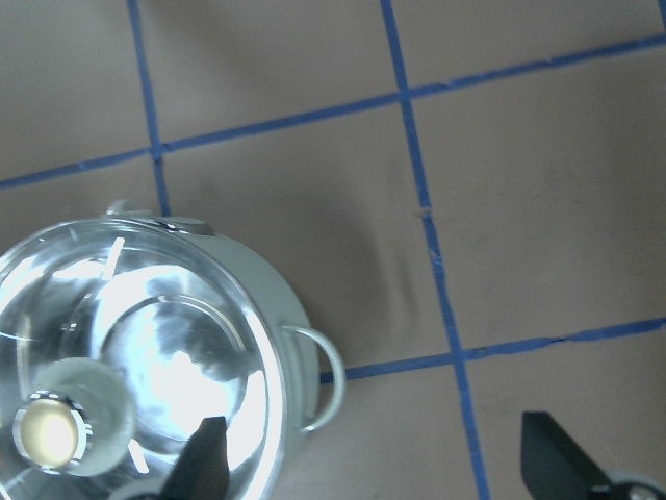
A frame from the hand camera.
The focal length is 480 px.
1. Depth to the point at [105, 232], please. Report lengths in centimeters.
34.0 cm.
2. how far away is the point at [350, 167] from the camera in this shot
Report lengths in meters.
0.441 m.
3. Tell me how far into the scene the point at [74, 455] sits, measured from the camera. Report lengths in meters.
0.262 m.
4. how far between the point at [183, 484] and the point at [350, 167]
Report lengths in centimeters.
35.8 cm.
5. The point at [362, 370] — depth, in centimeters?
43.3 cm.
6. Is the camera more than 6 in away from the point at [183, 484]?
No.
